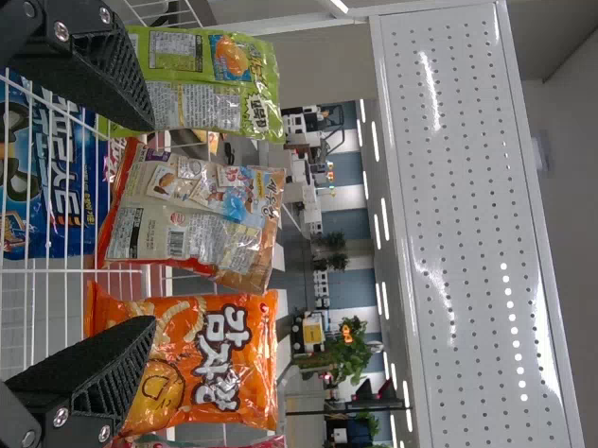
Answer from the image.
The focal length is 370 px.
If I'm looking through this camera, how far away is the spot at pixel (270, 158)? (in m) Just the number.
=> 6.416
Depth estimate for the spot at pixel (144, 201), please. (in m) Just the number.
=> 0.423
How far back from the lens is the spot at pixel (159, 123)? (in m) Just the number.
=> 0.455
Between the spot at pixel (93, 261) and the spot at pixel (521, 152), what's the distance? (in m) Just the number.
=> 0.580
